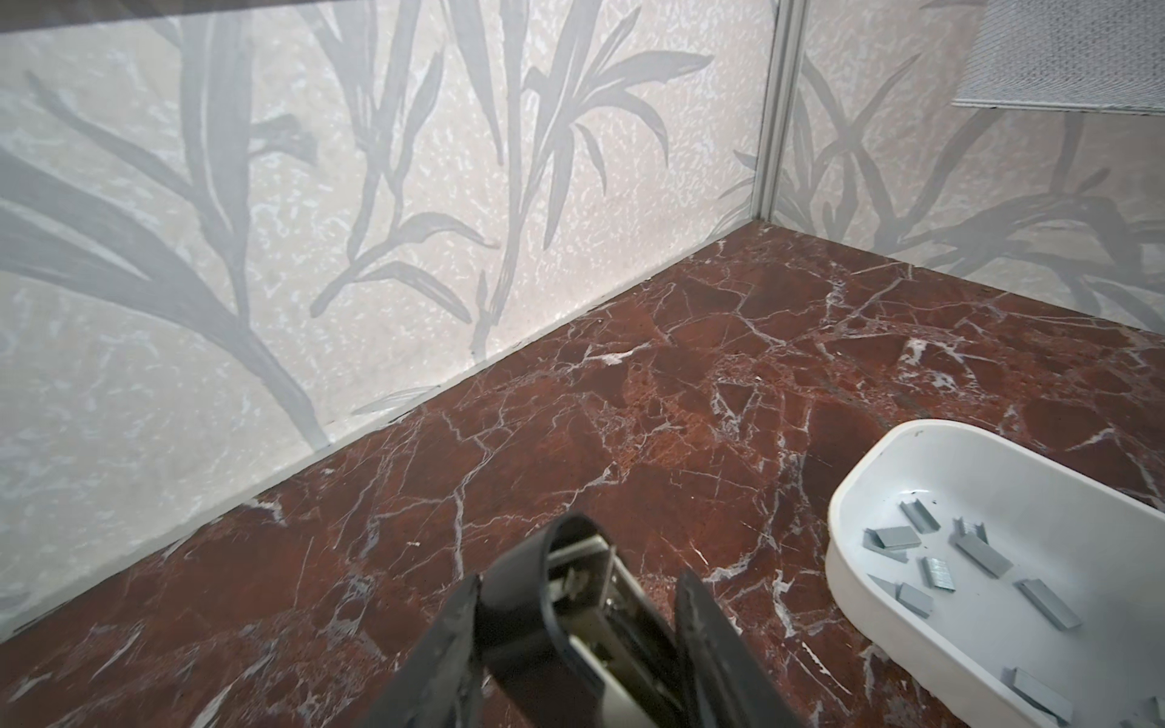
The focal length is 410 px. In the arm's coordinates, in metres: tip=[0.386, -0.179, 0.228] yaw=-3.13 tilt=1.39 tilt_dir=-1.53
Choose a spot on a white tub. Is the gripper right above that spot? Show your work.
White tub: pixel (1053, 522)
Spot straight below the gripper: (577, 598)
Error right in the picture ≈ 0.301 m
Error up in the picture ≈ 0.113 m
Picture right, in the arm's axes = (cos(yaw), sin(yaw)) = (cos(-3.13), sin(-3.13)) = (-1.000, -0.012)
Picture up, in the arm's axes = (-sin(yaw), cos(yaw)) = (0.012, -1.000)
Move = error right · picture right + error up · picture up = 0.301 · (-1.000, -0.012) + 0.113 · (0.012, -1.000) = (-0.300, -0.117) m
Goal = tip + move = (0.386, -0.179) + (-0.300, -0.117) = (0.086, -0.296) m
Distance to move = √((-0.300)² + (-0.117)²) = 0.322 m
Lined up (within 0.02 m)? 0.322 ≥ 0.02, so no
